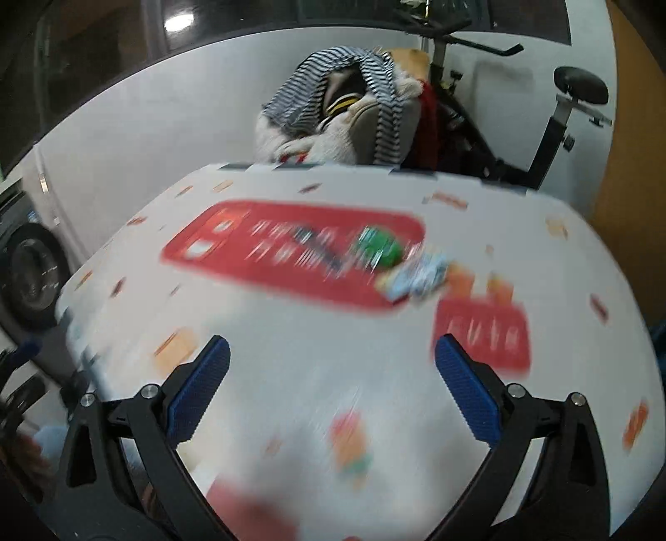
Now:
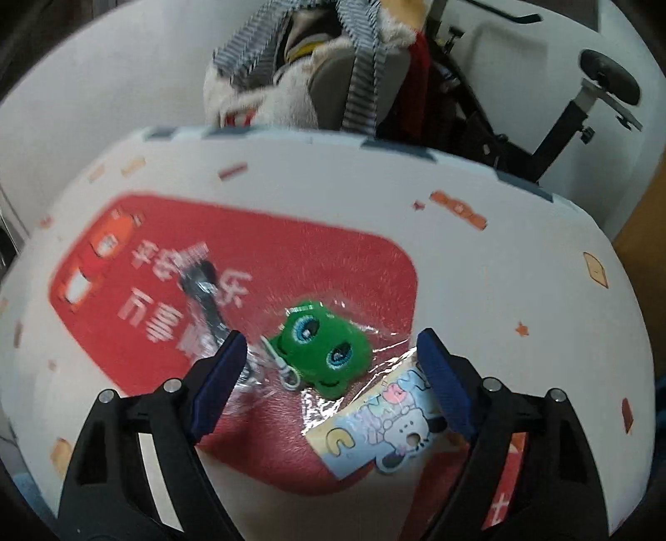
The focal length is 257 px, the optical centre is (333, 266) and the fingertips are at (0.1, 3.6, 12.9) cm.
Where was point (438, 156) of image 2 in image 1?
[440, 175]
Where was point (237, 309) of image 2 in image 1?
[330, 244]
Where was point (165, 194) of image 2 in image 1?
[265, 199]
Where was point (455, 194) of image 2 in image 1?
[448, 193]
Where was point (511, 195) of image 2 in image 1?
[492, 193]
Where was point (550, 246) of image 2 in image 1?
[517, 216]
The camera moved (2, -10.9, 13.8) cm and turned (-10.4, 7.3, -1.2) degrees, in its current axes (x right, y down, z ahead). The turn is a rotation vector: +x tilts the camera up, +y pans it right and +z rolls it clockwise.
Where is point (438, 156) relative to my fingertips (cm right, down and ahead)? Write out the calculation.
Match in image 1: (440, 175)
Lens distortion: large, but it mostly cancels out here
With the camera's turn undone = (440, 175) rotated by (10.4, -7.3, 1.2) degrees = (413, 126)
Shift in y = 126 - 156 = -30 px
Pixels from centre = 126 - 266 = -140 px
Depth = (focal length * move down - pixels from centre * move ahead) / shift = (257 * (-10.9) - (-140) * 13.8) / (-30) = (-2801.3 - (-1932)) / (-30) = -869.3 / (-30) = 29.0 cm
Right of the camera ≈ 13.6 cm
Down from the camera ≈ -14.3 cm
From the fingertips = (right, down, depth) - fingertips = (13.6, -14.3, 29.0) - (0.1, 3.6, 12.9) = (13.5, -17.9, 16.1) cm
If I closed now, would that point be between the fingertips? no
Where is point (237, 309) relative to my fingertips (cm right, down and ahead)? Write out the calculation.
Match in image 1: (330, 244)
Lens distortion: small
With the camera's turn undone = (330, 244) rotated by (10.4, -7.3, 1.2) degrees = (297, 195)
Shift in y = 195 - 309 = -114 px
Pixels from centre = 195 - 266 = -71 px
Depth = (focal length * move down - pixels from centre * move ahead) / shift = (257 * (-10.9) - (-71) * 13.8) / (-114) = (-2801.3 - (-979.8)) / (-114) = -1821.5 / (-114) = 16.0 cm
Right of the camera ≈ -6.4 cm
Down from the camera ≈ 2.8 cm
From the fingertips = (right, down, depth) - fingertips = (-6.4, 2.8, 16.0) - (0.1, 3.6, 12.9) = (-6.5, -0.8, 3.1) cm
If I closed now, would that point be between the fingertips? no
